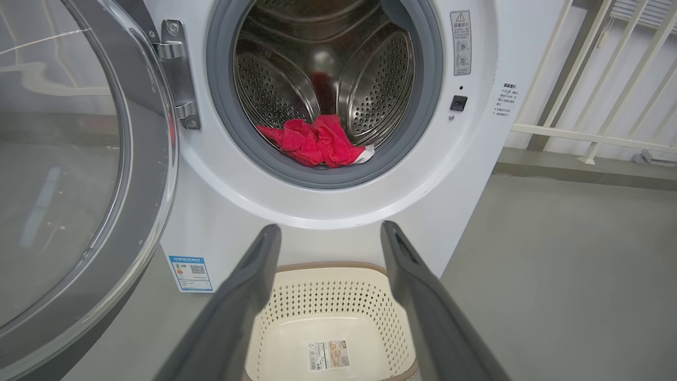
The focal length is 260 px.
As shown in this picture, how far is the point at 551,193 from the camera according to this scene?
1.17 meters

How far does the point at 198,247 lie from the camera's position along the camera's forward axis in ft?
1.57

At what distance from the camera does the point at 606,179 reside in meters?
1.31

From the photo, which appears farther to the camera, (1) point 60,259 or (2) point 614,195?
(2) point 614,195

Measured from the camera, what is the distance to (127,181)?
25.4cm

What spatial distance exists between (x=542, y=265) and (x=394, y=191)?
2.069ft

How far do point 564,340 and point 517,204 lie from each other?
61.0 centimetres

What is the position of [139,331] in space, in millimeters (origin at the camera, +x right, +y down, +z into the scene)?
(-387, 286, 489)

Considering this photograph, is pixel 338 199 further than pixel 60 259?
Yes

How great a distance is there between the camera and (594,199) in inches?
45.82

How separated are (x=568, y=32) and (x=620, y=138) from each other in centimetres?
66.1

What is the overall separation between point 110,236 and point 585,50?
1744 mm

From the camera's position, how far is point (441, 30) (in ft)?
1.12

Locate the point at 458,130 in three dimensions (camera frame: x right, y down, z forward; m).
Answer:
(0.194, -0.087, 0.417)

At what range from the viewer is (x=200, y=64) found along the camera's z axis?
33.9 centimetres

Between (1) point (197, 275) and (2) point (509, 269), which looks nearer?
(1) point (197, 275)

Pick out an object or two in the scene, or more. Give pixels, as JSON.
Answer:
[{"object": "washing machine door", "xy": [80, 186]}, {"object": "steel drum", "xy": [275, 90]}]

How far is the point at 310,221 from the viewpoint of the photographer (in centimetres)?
48.3
